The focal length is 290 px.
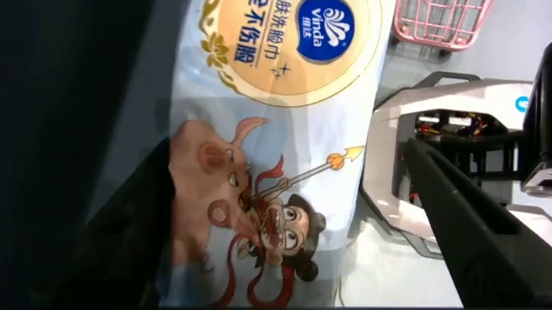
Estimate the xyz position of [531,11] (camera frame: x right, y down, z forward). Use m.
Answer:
(0.871, -0.489, 1.004)

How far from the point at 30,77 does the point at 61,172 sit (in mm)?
75

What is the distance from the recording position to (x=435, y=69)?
0.958m

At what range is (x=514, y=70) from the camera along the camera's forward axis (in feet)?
3.222

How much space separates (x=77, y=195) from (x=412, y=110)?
0.848 meters

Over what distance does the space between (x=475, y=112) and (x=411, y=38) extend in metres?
0.309

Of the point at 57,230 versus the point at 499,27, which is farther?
the point at 499,27

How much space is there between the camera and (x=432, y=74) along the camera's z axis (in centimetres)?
92.3

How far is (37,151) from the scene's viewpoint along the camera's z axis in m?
0.212

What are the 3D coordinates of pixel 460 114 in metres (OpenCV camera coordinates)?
(0.542, -0.119, 0.855)

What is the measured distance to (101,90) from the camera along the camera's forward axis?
0.721 feet

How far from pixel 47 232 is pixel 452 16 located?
3.903 feet

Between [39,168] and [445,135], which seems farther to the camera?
[445,135]

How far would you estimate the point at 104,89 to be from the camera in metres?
0.220

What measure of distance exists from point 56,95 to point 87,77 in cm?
2.6

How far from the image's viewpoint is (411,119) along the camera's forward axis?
33.37 inches

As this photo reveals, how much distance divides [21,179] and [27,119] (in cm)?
4.4

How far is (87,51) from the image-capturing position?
0.222 meters

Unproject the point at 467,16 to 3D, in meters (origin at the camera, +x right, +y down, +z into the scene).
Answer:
(0.635, -0.459, 0.967)

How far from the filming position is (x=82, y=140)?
0.703ft

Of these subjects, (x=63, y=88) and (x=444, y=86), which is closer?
(x=63, y=88)
